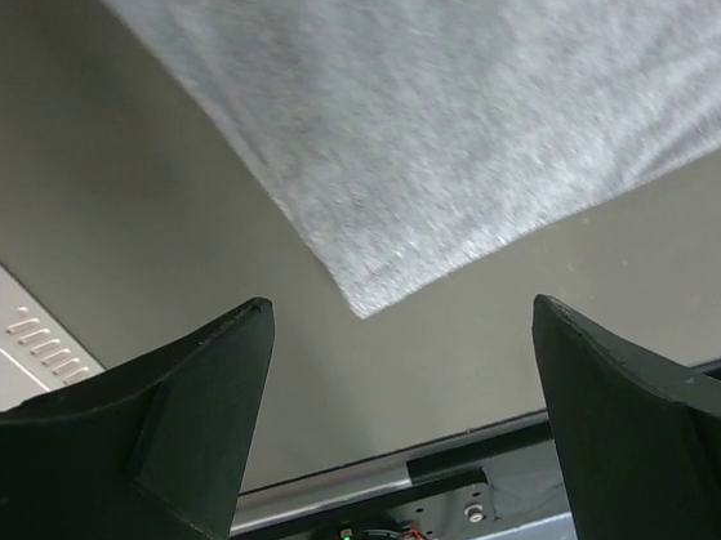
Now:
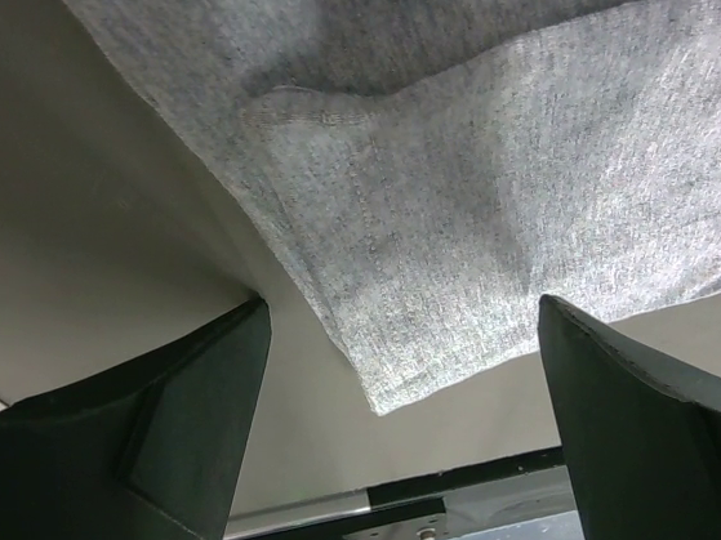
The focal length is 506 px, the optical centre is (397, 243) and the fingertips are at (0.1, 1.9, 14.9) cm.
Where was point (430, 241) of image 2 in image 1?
[352, 123]
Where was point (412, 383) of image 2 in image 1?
[377, 275]
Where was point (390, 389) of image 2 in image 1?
[358, 280]
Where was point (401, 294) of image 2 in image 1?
[344, 180]
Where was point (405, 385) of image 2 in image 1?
[372, 277]
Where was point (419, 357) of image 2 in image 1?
[377, 246]
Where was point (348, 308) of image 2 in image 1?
[298, 189]
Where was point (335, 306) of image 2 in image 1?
[286, 186]
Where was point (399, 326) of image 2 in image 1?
[350, 212]
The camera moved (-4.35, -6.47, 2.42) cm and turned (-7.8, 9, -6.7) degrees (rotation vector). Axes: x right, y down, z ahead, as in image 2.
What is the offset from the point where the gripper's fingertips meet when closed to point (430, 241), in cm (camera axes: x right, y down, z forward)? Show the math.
Match in image 1: (352, 123)
Lens distortion: small
Without the rotation = (352, 123) rotated by (7.8, -9, 6.7) degrees = (286, 34)
Parallax in y = 34 − 241 = -207 px
Pixels from centre = 34 − 243 = -209 px
Depth = (focal length × move down − pixels from centre × move ahead) ÷ parallax = (506 × (-6.47) − (-209) × 2.42) ÷ (-207) = (-3273.82 − (-505.78)) ÷ (-207) = -2768.04 ÷ (-207) = 13.4 cm
Right of the camera = (x − centre x) × depth ÷ focal length = (430 − 397) × 13.4 ÷ 506 = 0.9 cm
Down from the camera = (y − centre y) × depth ÷ focal length = (241 − 243) × 13.4 ÷ 506 = -0.1 cm
Offset = (right, down, depth) − fingertips = (0.9, -0.1, 13.4) − (0.1, 1.9, 14.9) = (0.8, -2.0, -1.5) cm
Would the fingertips close on that exact spot? no
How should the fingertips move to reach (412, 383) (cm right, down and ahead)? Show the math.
Match in image 1: (377, 275)
Lens distortion: small
Without the rotation = (377, 275) rotated by (7.8, -9, 6.7) degrees = (297, 199)
Parallax in y = 199 − 383 = -184 px
Pixels from centre = 199 − 243 = -44 px
Depth = (focal length × move down − pixels from centre × move ahead) ÷ parallax = (506 × (-6.47) − (-44) × 2.42) ÷ (-184) = (-3273.82 − (-106.48)) ÷ (-184) = -3167.34 ÷ (-184) = 17.2 cm
Right of the camera = (x − centre x) × depth ÷ focal length = (412 − 397) × 17.2 ÷ 506 = 0.5 cm
Down from the camera = (y − centre y) × depth ÷ focal length = (383 − 243) × 17.2 ÷ 506 = 4.8 cm
Offset = (right, down, depth) − fingertips = (0.5, 4.8, 17.2) − (0.1, 1.9, 14.9) = (0.4, 2.9, 2.3) cm
Would the fingertips close on that exact spot? no
